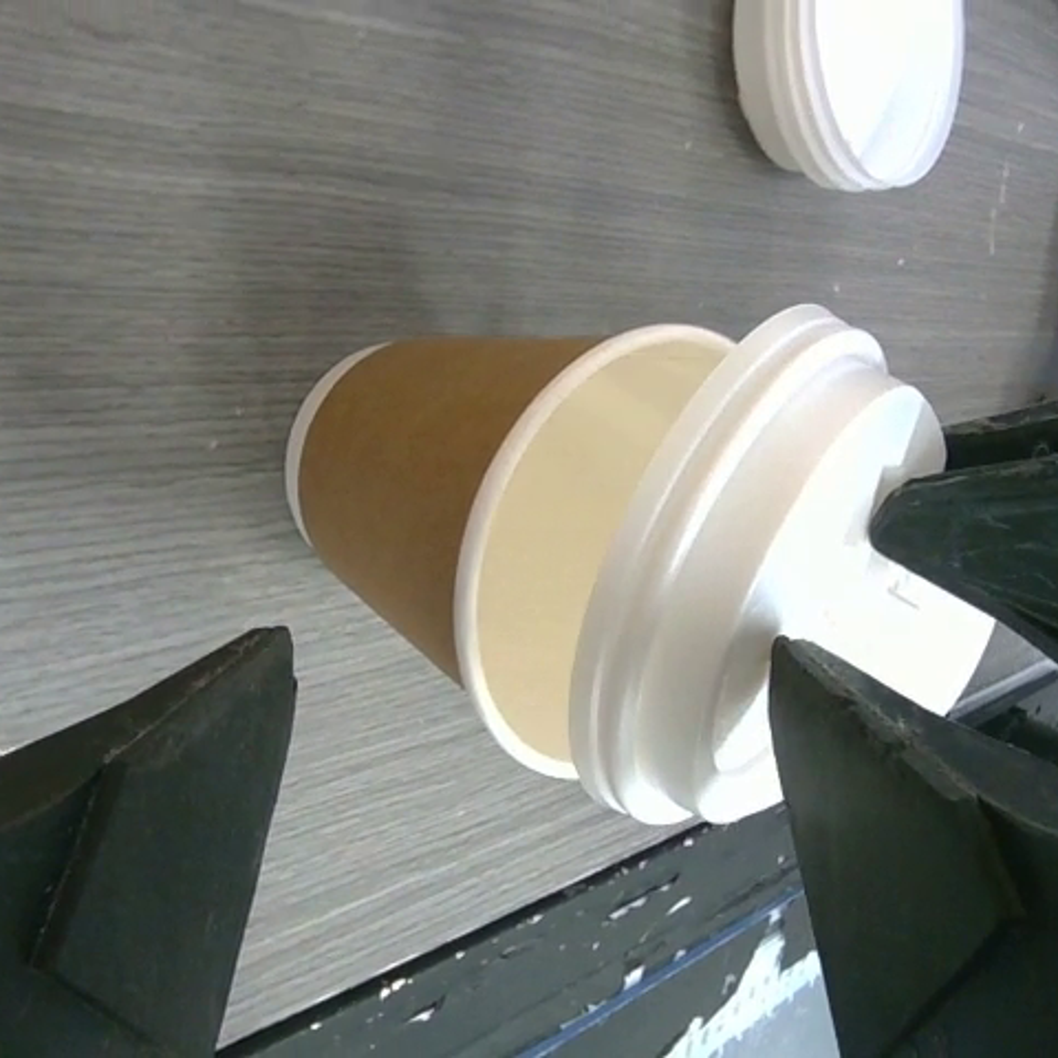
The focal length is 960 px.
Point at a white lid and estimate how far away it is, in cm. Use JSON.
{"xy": [741, 563], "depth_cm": 13.2}
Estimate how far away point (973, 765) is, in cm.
9.0
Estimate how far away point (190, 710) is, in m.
0.107
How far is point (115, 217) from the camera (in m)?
0.188
